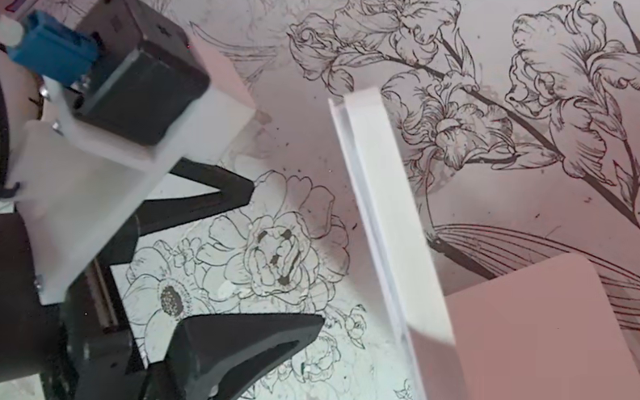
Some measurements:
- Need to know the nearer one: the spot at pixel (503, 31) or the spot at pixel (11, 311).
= spot at pixel (11, 311)
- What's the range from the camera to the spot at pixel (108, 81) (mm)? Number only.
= 174
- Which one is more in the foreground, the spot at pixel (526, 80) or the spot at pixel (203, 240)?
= spot at pixel (526, 80)
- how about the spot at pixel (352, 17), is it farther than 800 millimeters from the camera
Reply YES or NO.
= NO
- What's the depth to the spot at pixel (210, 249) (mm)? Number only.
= 410
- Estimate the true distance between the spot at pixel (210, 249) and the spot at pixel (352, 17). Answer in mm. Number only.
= 184
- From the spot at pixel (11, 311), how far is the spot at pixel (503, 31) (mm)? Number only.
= 291
